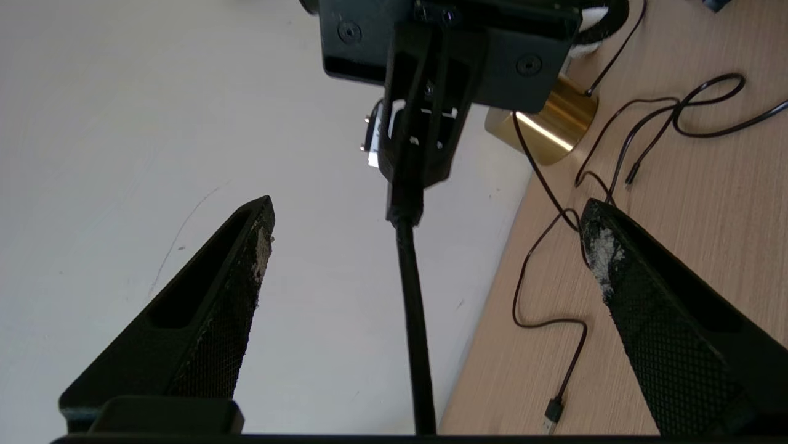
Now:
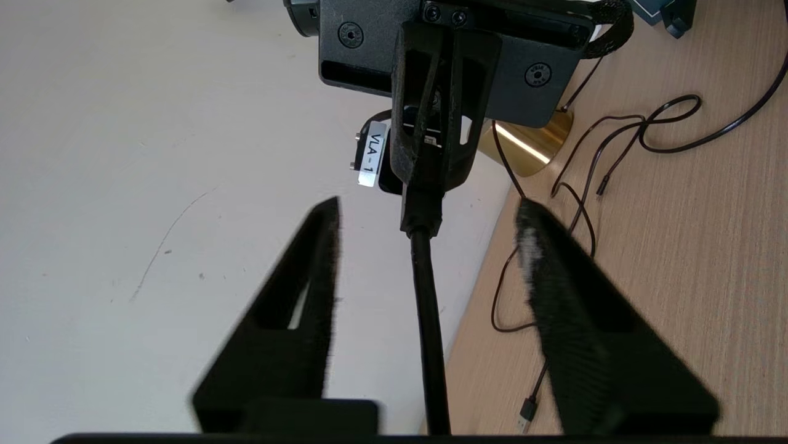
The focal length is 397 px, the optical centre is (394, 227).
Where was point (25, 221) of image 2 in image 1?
[42, 219]
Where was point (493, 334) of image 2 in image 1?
[515, 330]
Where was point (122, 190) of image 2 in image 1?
[136, 187]
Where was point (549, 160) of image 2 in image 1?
[572, 147]
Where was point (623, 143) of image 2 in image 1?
[655, 128]
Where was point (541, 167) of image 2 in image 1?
[563, 155]
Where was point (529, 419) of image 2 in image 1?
[555, 421]
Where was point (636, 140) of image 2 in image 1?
[670, 125]
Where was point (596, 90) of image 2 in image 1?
[623, 72]
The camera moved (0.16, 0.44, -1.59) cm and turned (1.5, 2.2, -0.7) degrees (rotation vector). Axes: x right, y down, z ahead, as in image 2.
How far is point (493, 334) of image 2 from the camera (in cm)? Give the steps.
In image 1: (515, 330)
Lens distortion: small
Corrected for the turn = (515, 330) rotated by (-1.5, -2.2, 0.7) degrees = (498, 341)
Disparity in y = 341 - 334 = 7 px, too small to triangulate
Depth ≈ 48.2 cm
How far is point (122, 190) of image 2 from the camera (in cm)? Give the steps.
In image 1: (136, 187)
Lens distortion: small
Corrected for the turn = (136, 187) rotated by (-1.5, -2.2, 0.7) degrees = (115, 193)
Disparity in x = 115 - 122 = -7 px, too small to triangulate
Depth ≈ 50.8 cm
